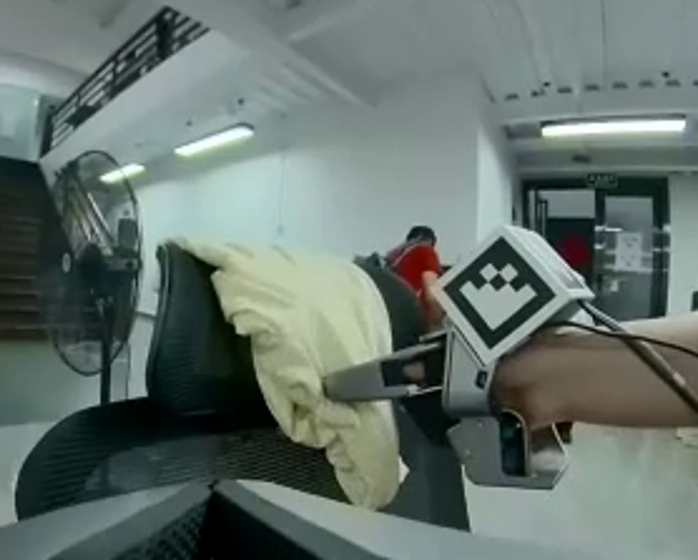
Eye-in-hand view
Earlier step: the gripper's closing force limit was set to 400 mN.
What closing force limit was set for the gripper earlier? The closing force limit was set to 400 mN.
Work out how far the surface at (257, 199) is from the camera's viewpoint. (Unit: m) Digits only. 4.00
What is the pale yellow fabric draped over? It is draped over the back of a black office chair.
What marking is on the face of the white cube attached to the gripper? It has a black-and-white square marker pattern, like a fiducial tag.
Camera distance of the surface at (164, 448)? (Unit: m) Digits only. 0.24
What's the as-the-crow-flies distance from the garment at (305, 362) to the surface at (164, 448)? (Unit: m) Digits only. 0.13
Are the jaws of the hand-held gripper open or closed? The gripper's jaws look closed, or nearly so, at the fabric.
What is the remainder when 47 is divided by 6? The remainder is 5.
